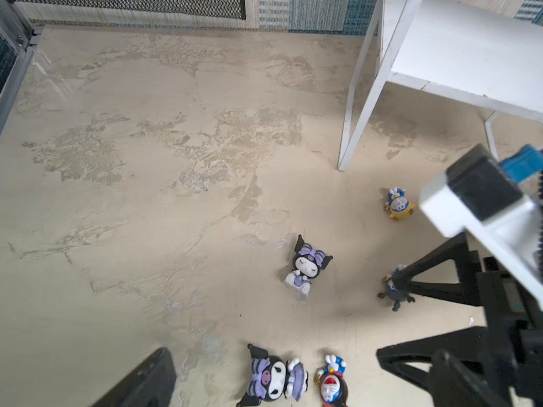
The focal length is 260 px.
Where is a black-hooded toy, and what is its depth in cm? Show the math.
Location: (277, 379)
Edge pixels: (251, 377), (307, 388)
Size in the image = √((307 − 251)² + (388 − 377)²) = 57 px
Real size ≈ 5.5 cm
Distance = focal length × real size / size in the image = 260 × 5.5 / 57 = 25.1 cm
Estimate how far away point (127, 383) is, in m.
0.073
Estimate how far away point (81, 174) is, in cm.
34.5
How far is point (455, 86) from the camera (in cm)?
27.1
